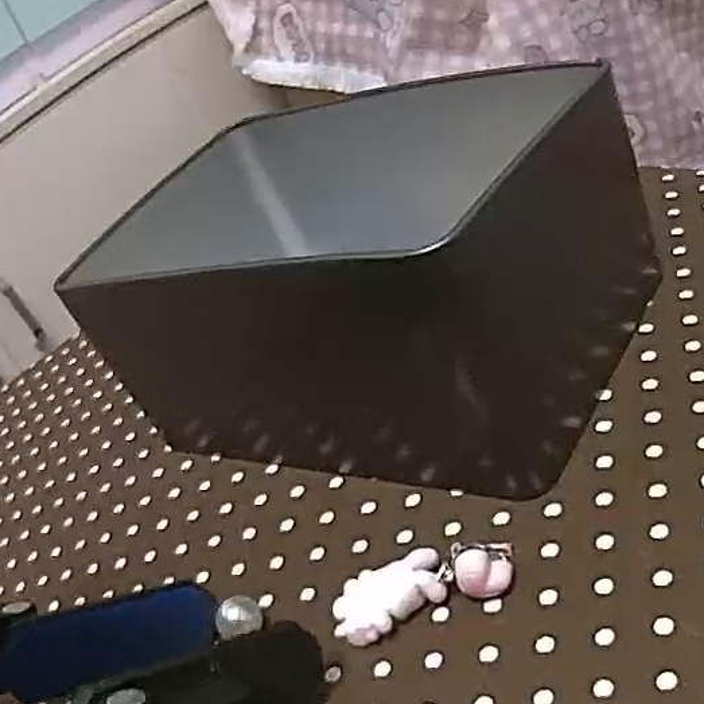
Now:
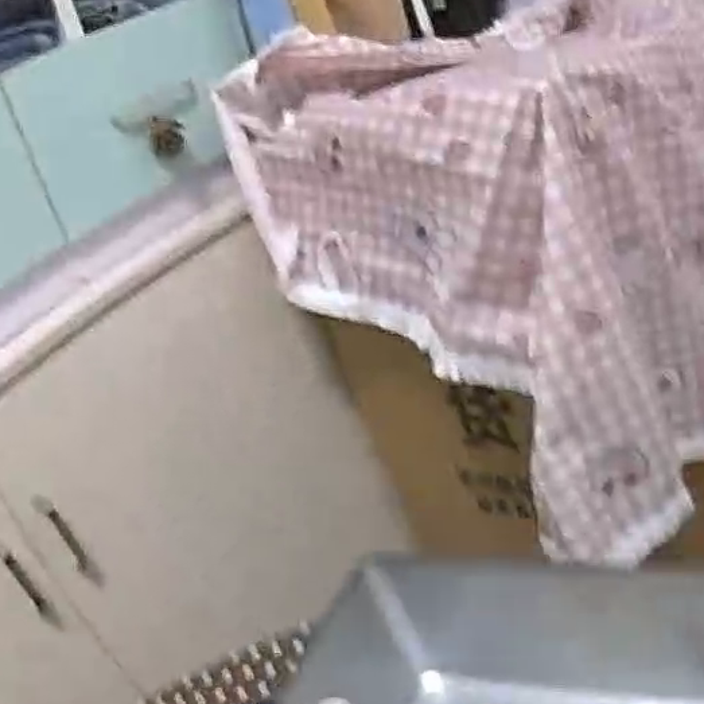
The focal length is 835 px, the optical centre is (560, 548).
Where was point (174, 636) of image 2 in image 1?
hidden
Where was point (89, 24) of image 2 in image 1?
out of view
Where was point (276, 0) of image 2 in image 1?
out of view
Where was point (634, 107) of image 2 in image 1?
out of view
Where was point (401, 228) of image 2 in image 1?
out of view
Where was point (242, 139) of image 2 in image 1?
out of view
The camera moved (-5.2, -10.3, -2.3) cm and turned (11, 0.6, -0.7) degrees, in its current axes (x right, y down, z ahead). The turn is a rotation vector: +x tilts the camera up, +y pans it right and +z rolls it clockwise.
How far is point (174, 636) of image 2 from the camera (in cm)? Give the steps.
In image 1: hidden, so can't triangulate
Depth by eye ≈ 94.1 cm
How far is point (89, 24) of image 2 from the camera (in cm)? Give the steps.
In image 1: out of view, so can't triangulate
Depth by eye ≈ 78.6 cm
